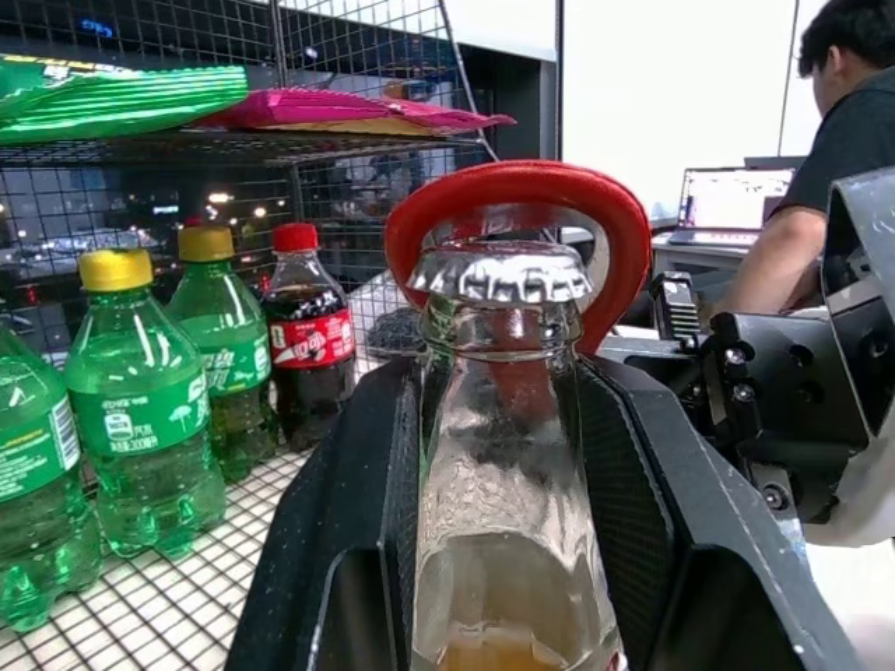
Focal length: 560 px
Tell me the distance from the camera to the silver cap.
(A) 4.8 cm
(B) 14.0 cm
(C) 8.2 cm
(C) 8.2 cm
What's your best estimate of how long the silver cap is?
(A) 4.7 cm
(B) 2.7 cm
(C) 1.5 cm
(B) 2.7 cm
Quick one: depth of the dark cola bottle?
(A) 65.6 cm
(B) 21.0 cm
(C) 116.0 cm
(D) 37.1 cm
(D) 37.1 cm
